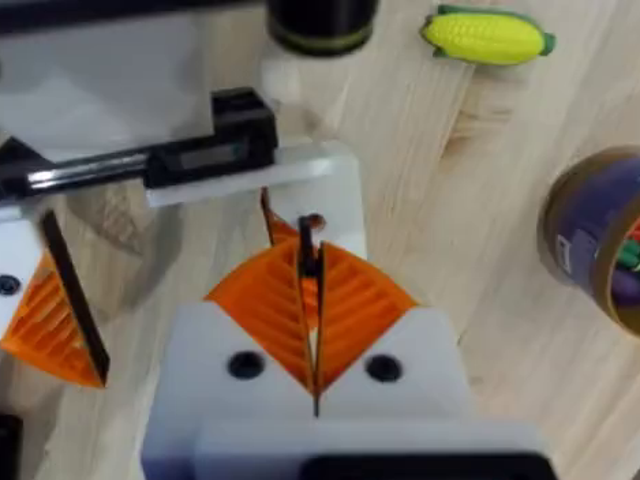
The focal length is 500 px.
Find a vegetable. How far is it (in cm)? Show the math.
Location: (487, 33)
Endpoints: (421, 28), (555, 45)
Size in the image = √((555 − 421)² + (45 − 28)²) = 135 px
Physical size ≈ 9.4 cm
Depth = focal length × physical size / size in the image = 500 × 9.4 / 135 = 34.8 cm
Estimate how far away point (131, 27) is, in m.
0.100
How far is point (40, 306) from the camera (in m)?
0.215
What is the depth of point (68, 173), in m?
0.177
